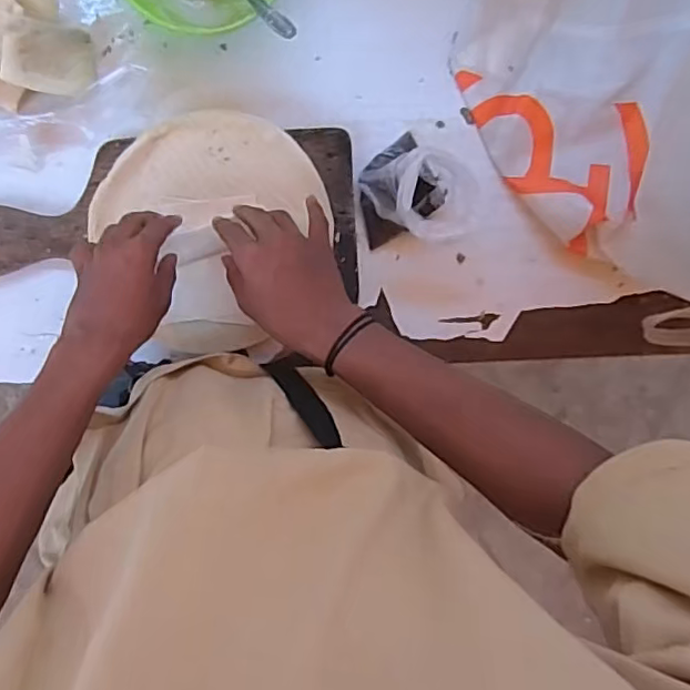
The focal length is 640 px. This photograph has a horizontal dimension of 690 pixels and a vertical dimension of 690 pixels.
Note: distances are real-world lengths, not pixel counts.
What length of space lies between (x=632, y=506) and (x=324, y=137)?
14.78 inches

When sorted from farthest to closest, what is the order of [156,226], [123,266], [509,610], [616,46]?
[616,46], [156,226], [123,266], [509,610]

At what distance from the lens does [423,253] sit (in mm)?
618

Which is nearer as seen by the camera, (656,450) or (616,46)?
(656,450)

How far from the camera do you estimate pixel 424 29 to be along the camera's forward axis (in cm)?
58.9

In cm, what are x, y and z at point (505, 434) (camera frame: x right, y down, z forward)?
(9.2, 5.2, 41.1)

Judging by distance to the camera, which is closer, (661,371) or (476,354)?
(476,354)

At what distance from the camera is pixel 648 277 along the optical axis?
0.633m

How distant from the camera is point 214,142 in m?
0.545

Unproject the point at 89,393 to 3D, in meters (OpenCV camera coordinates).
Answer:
(-0.175, 0.032, 0.420)

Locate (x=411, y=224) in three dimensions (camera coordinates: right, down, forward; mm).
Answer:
(50, -100, 538)

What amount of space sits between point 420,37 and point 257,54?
150 millimetres

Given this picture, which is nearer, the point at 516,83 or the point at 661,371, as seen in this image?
the point at 516,83

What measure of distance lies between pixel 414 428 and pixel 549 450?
0.279ft

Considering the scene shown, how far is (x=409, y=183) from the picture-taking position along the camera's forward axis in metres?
0.532

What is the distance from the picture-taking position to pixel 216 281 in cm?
56.1

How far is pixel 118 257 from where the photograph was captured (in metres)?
0.446

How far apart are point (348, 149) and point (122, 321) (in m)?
0.264

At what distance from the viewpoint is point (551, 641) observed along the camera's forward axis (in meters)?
0.267

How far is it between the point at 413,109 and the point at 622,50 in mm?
174

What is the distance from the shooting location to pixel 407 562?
1.046ft

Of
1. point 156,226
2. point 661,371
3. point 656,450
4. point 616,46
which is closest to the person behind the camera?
point 656,450

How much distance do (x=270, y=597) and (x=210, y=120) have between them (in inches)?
15.97
